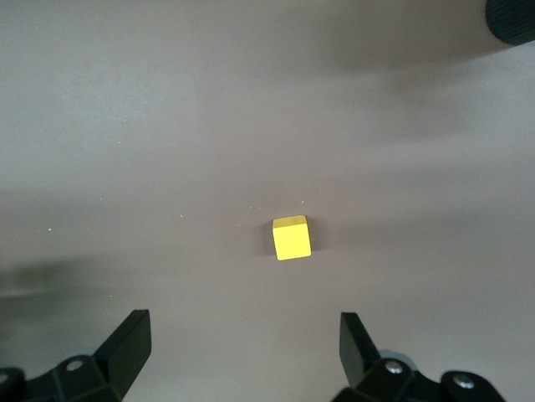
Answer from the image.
How big is the sideways gap from the hand to the yellow block, and which way?
[A] left by 43mm [B] right by 43mm
[B]
What's the remaining forward stroke to the yellow block?
[A] 633mm [B] 291mm [C] 62mm [D] 134mm
[B]
